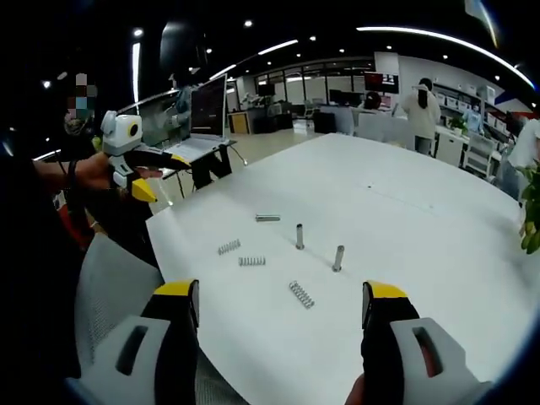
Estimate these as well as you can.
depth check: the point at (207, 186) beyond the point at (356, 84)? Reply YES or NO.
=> NO.
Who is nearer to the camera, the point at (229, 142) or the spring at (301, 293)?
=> The spring at (301, 293) is closer.
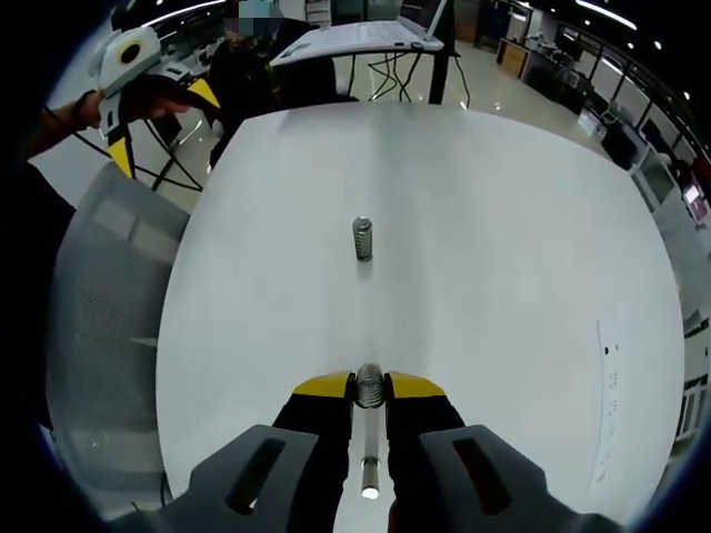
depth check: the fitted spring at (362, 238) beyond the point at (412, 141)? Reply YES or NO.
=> NO.
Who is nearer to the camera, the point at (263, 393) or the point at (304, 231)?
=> The point at (263, 393) is closer.
